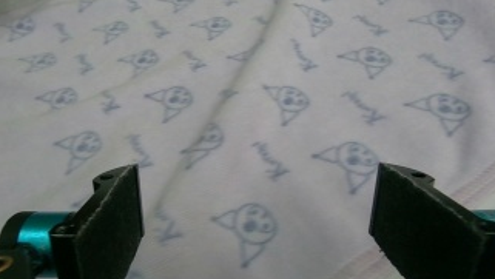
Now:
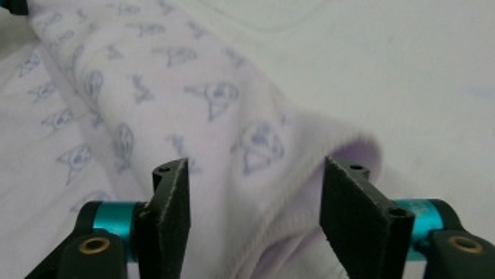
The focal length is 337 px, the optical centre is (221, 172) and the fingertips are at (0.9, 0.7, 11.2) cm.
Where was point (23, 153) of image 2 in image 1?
[9, 128]
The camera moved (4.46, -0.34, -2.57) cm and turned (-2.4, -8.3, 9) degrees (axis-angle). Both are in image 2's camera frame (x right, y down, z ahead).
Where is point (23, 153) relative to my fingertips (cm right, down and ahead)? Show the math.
Match in image 1: (9, 128)
Lens distortion: small
Corrected for the turn = (9, 128) rotated by (2.4, 8.3, -9) degrees = (66, 145)
Shift in x = 66 - 23 = 43 px
Pixels from centre = 66 - 221 = -155 px
Depth = (focal length * move right - pixels from centre * move ahead) / shift = (337 * 4.46 - (-155) * (-2.57)) / 43 = (1503.02 - 398.35) / 43 = 1104.67 / 43 = 25.7 cm
Right of the camera ≈ -15.3 cm
Down from the camera ≈ -1.4 cm
From the fingertips = (right, down, depth) - fingertips = (-15.3, -1.4, 25.7) - (0.9, 0.7, 11.2) = (-16.2, -2.1, 14.5) cm
Between the fingers? no
